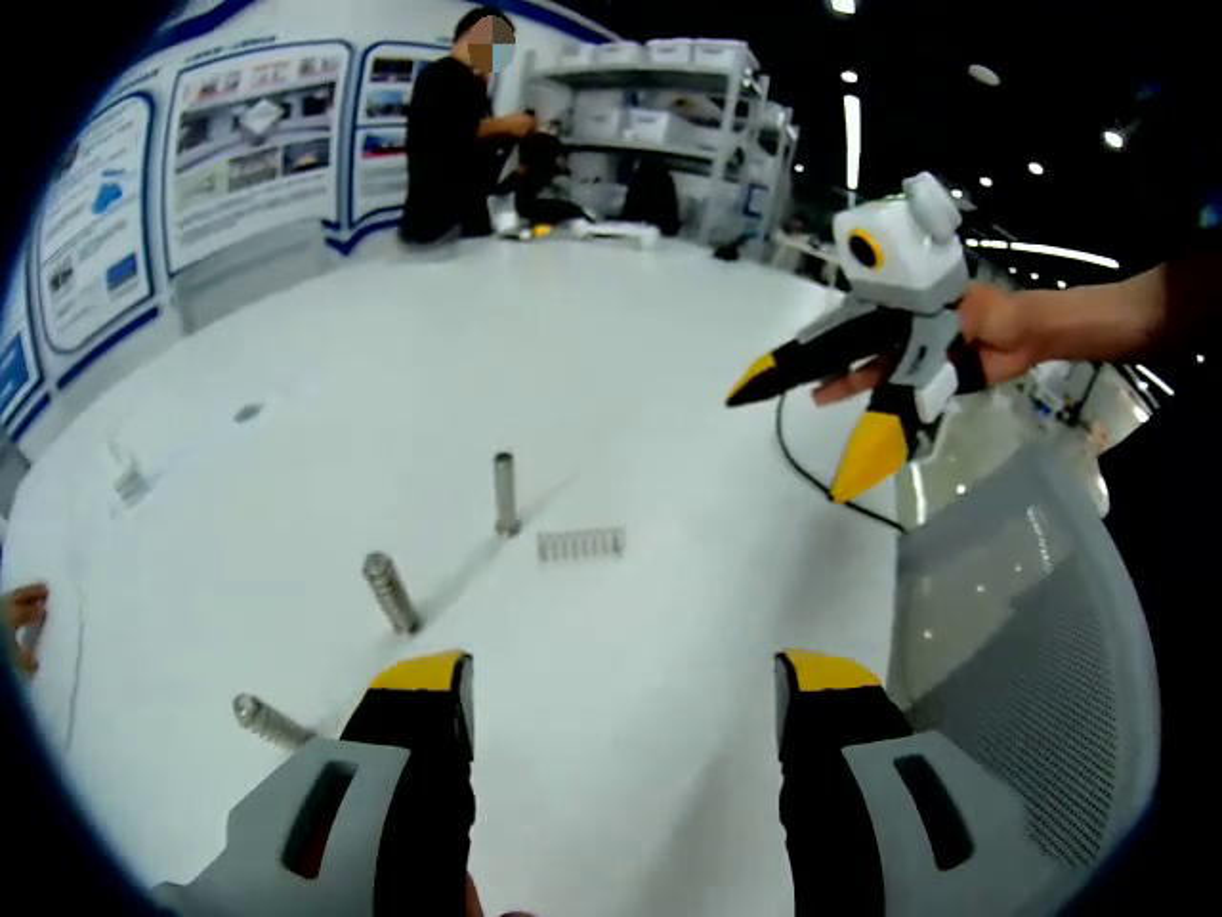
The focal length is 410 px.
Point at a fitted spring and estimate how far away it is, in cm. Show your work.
Pixel: (587, 543)
Opposite edges: (539, 548), (625, 541)
Size in the image = √((625 - 539)² + (548 - 541)²) = 86 px
True size ≈ 5.3 cm
Distance from the camera = focal length · true size / size in the image = 410 · 5.3 / 86 = 25.3 cm
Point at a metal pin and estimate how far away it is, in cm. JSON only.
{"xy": [379, 572], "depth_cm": 14.9}
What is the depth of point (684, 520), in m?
0.28
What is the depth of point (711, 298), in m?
0.76
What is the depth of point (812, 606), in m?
0.23
